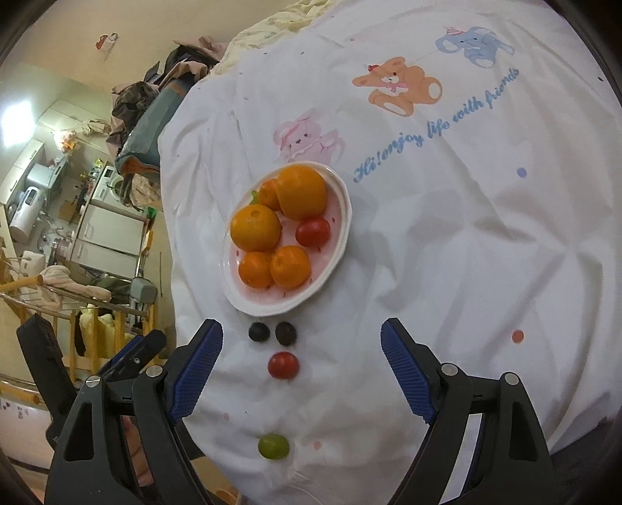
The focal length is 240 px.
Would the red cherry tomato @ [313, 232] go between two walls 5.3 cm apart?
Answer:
Yes.
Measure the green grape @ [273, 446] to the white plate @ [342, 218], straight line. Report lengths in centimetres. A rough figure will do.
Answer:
The distance is about 24 cm.
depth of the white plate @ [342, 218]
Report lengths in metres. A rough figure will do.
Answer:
0.24 m from the camera.
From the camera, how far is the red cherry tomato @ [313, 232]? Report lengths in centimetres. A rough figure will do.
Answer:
Estimated at 25 cm.
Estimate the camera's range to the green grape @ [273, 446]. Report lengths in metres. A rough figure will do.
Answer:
Close to 0.18 m.
